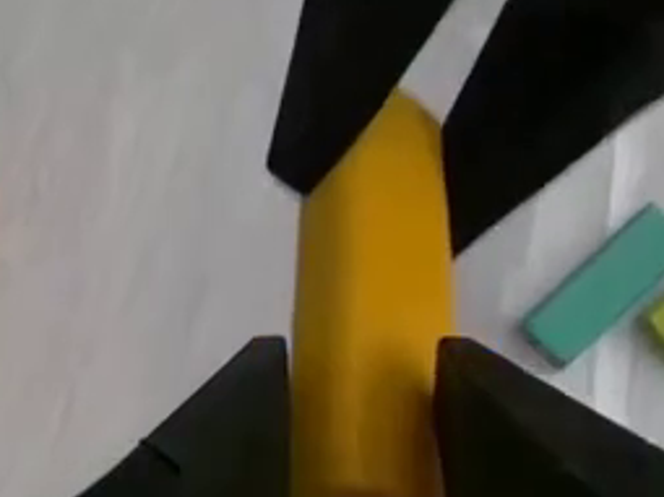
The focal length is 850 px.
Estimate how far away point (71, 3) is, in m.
0.41
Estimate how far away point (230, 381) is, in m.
0.09
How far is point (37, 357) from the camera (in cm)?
35.9
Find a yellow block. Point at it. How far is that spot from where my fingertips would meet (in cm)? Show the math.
Where the fingertips would meet: at (349, 385), depth ≈ 10.9 cm
Yellow block: at (373, 256), depth ≈ 11.8 cm
Ahead = object depth - fingertip depth = 11.8 - 10.9 = 0.9 cm
Right of the fingertips ≈ 0.4 cm
Down from the fingertips ≈ -1.6 cm
Distance = √(ahead² + right² + down²) = √(0.9² + 0.4² + (-1.6)²) = 1.9 cm
